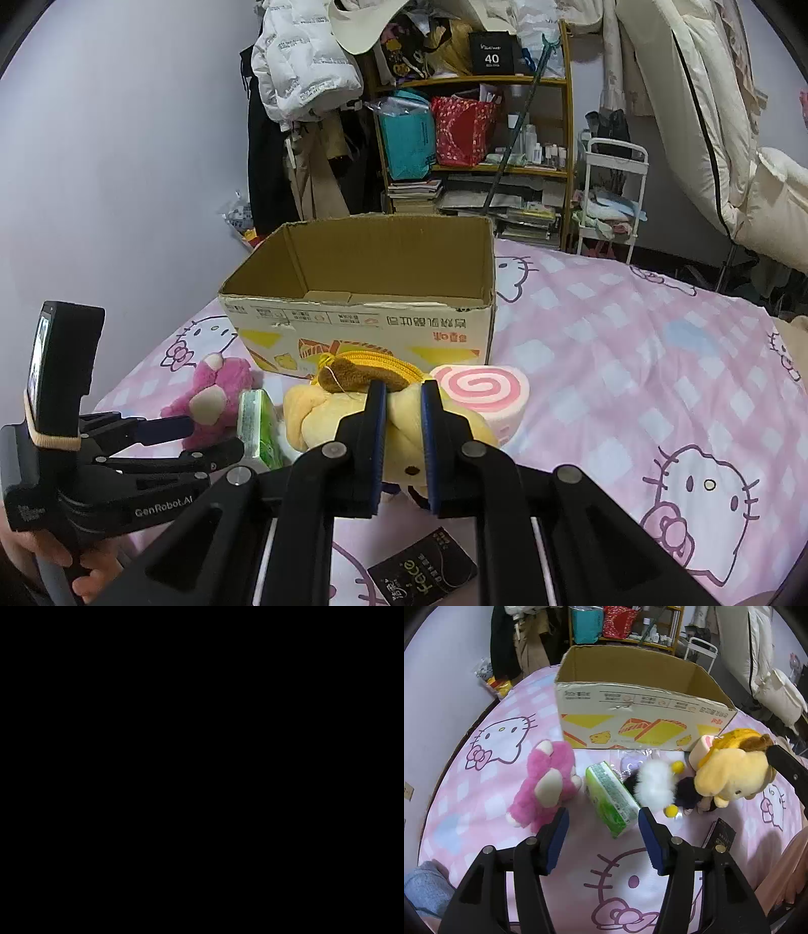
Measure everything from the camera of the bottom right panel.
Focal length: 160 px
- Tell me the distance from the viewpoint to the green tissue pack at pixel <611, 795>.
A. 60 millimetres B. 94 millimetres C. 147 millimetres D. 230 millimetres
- C.
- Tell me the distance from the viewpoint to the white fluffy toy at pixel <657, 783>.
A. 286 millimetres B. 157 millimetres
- B.
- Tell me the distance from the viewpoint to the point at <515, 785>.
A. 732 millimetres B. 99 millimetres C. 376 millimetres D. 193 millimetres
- D.
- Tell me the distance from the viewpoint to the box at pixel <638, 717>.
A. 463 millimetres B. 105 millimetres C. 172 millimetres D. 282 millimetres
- C.
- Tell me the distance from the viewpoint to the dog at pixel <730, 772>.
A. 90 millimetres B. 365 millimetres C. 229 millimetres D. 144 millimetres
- A.
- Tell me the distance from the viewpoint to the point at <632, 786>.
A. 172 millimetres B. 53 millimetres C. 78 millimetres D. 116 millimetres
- A.
